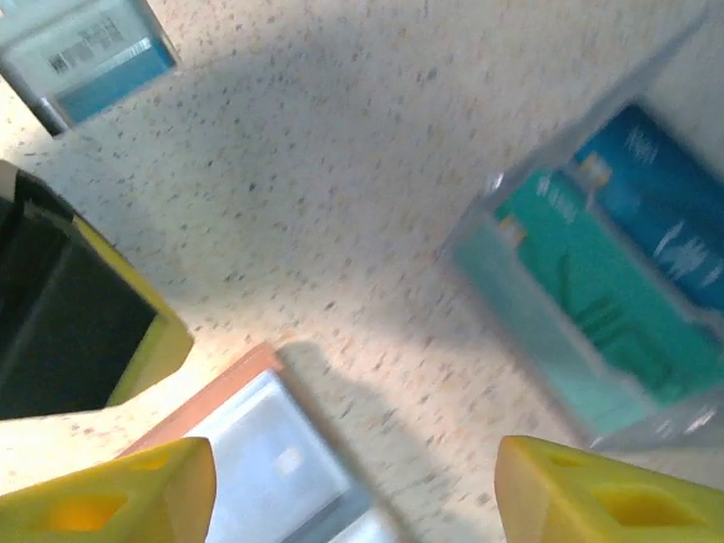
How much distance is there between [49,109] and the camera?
12.4cm

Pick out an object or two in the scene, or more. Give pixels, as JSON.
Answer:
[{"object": "clear plastic tray", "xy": [466, 255]}]

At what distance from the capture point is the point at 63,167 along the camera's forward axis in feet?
0.88

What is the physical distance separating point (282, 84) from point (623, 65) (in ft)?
0.54

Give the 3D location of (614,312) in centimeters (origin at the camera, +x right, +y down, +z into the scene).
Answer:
(9.0, 1.4, 17.8)

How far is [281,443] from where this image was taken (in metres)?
0.21

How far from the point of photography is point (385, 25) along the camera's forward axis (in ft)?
0.85

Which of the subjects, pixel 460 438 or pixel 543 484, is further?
pixel 460 438

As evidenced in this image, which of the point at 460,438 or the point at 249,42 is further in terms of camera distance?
the point at 249,42

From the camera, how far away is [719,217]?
0.16 metres

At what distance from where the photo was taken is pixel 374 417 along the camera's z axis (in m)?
0.22

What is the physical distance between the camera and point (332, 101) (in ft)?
0.83

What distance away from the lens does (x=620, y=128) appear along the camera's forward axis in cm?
17.6

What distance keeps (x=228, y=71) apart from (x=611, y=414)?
9.63 inches

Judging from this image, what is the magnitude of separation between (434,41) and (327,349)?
0.16 m

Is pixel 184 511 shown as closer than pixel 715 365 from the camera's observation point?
Yes

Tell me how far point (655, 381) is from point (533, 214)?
0.237 feet

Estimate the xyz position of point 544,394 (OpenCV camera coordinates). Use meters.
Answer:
(0.076, 0.051, 0.208)
